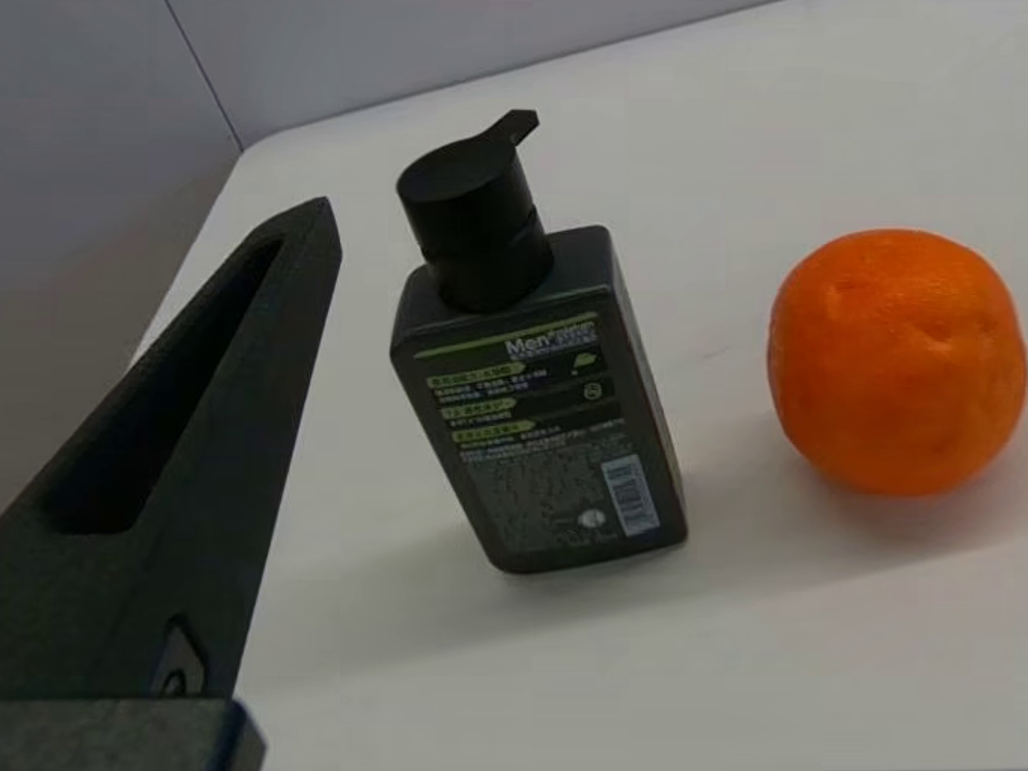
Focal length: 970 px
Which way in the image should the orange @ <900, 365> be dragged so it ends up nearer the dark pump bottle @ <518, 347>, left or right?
left
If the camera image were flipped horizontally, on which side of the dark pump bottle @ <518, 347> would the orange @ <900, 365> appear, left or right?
left
